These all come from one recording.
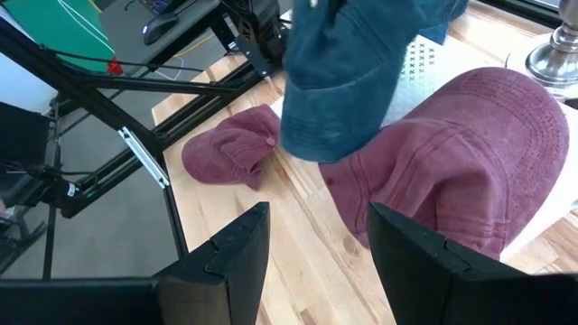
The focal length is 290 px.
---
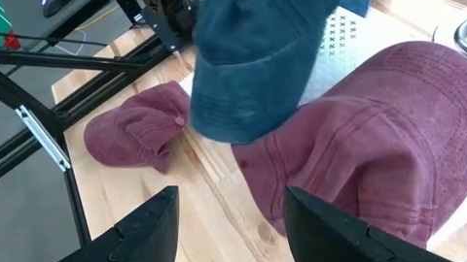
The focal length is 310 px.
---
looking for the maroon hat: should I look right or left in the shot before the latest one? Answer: right
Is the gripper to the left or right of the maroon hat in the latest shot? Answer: left
